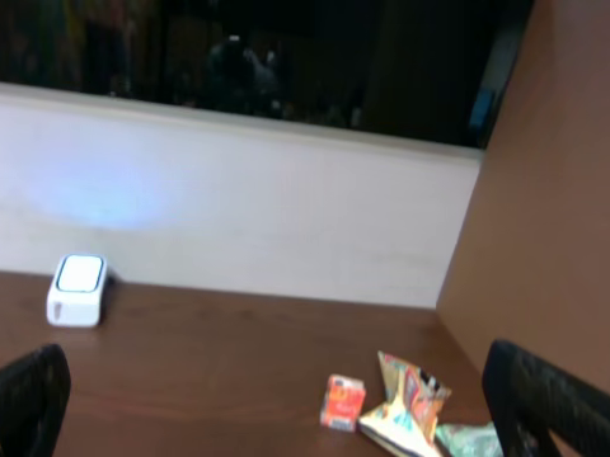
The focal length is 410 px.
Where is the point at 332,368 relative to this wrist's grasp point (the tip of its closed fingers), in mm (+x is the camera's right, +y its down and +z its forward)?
(56, 218, 655)

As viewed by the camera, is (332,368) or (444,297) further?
(444,297)

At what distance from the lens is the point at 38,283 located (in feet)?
2.67

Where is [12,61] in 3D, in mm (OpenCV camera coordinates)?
(-530, -303, 696)

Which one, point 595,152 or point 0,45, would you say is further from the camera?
point 0,45

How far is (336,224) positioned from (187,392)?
44.4cm

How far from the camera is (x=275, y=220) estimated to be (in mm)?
859

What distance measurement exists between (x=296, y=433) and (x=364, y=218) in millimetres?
449

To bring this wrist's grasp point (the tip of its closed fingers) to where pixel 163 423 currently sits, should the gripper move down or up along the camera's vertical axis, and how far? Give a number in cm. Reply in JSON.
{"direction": "down", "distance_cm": 24.7}

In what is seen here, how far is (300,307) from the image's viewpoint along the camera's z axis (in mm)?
907

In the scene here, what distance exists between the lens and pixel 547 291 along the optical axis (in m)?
0.66

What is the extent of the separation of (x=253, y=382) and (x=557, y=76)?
2.261 feet

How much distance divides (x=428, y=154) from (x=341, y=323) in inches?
15.37

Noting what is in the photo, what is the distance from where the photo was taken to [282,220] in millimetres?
862

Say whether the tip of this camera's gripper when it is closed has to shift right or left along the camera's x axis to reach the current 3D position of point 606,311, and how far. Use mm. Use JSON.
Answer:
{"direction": "right", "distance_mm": 390}

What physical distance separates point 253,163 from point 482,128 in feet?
1.54

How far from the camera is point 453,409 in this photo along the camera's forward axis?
71.5 centimetres

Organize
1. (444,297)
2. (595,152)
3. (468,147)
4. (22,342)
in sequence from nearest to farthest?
(595,152), (22,342), (468,147), (444,297)

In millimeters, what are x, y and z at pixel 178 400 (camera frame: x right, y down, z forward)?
(-195, 265, 619)

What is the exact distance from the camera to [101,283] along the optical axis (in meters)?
0.73

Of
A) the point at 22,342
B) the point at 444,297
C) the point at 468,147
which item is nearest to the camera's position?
the point at 22,342

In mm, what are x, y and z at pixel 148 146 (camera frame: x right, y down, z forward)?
(-298, -156, 759)

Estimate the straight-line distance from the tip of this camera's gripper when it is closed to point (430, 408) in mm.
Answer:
573

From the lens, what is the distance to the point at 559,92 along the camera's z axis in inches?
26.30

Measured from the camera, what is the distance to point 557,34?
0.68m

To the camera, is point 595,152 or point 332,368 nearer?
point 595,152

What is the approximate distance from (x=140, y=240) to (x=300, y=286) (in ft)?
1.19
